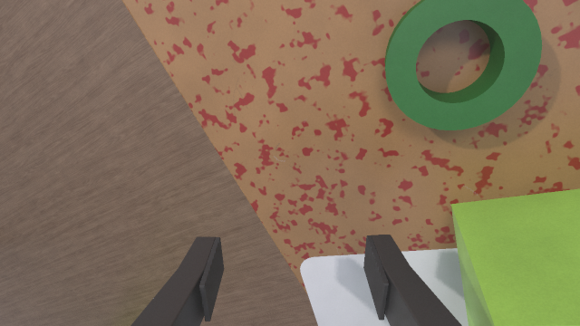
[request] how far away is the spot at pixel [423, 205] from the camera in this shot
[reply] Looks like 18.0 cm.
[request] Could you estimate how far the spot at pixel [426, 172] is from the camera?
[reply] Estimated at 17.2 cm.
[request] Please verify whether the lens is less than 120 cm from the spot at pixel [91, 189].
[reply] No
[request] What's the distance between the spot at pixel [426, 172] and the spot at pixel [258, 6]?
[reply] It comes to 11.9 cm.
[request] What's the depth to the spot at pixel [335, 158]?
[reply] Maybe 18.1 cm.
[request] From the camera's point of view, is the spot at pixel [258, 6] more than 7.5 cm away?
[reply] Yes
